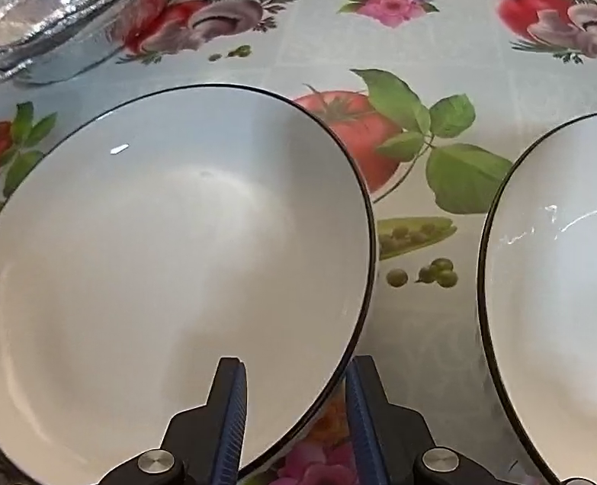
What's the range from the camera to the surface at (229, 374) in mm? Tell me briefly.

About 105 millimeters.

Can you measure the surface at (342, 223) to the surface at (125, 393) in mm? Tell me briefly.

About 105 millimeters apart.

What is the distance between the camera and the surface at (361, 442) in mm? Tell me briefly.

89 millimeters from the camera.

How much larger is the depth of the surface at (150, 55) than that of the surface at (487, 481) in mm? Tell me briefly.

Around 211 millimeters, I think.

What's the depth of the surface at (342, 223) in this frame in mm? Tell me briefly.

Around 157 millimeters.

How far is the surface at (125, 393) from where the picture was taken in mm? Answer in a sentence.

I'd say 167 millimeters.

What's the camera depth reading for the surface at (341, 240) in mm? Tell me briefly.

Looks like 156 millimeters.

